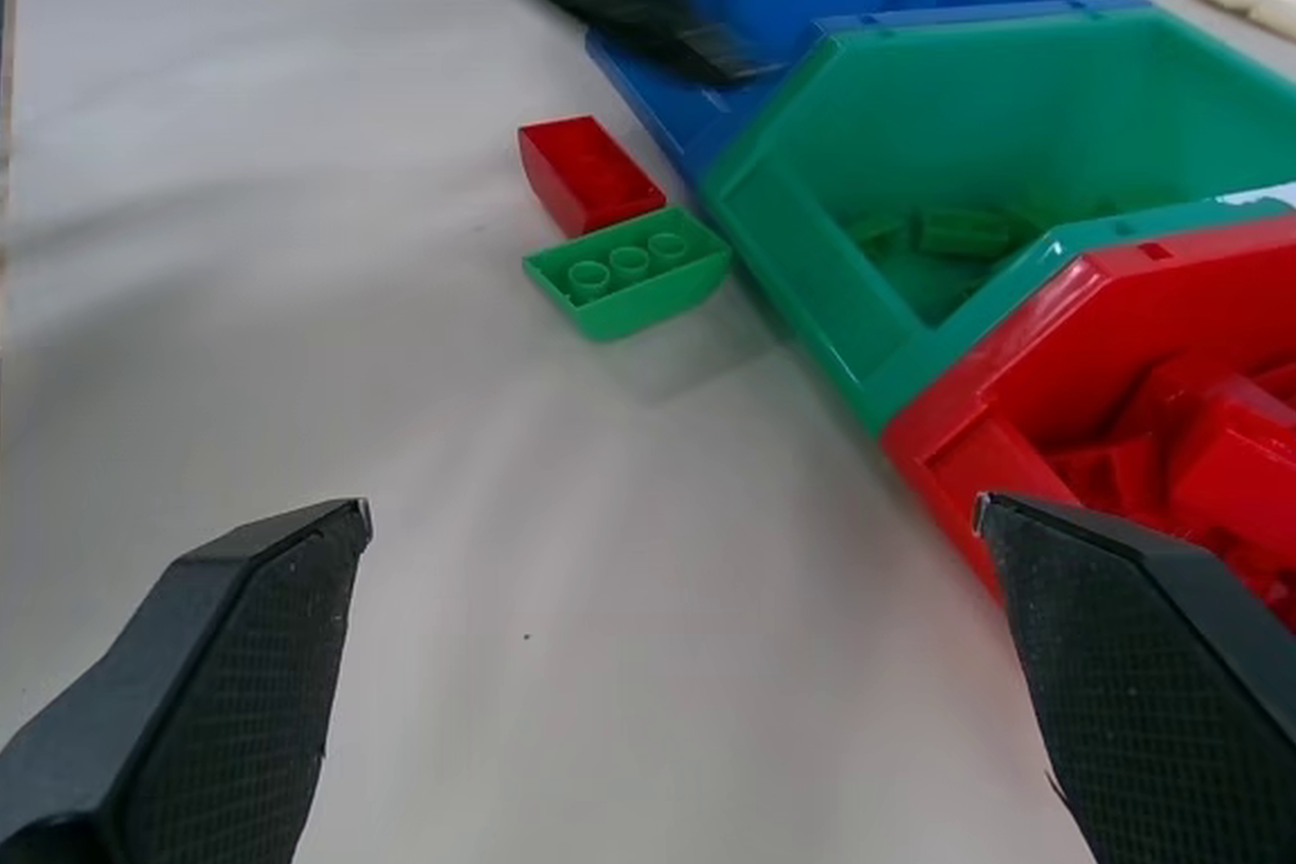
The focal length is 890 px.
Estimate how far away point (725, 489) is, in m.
0.245
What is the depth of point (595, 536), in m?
0.232
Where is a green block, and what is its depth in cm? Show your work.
Location: (651, 268)
Endpoints: (615, 225), (650, 322)
Span in pixels = √((650 - 615)² + (322 - 225)²) = 103 px
Actual span ≈ 3.4 cm
Depth = focal length × actual span / span in pixels = 890 × 3.4 / 103 = 29.4 cm
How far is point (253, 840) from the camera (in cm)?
7.0
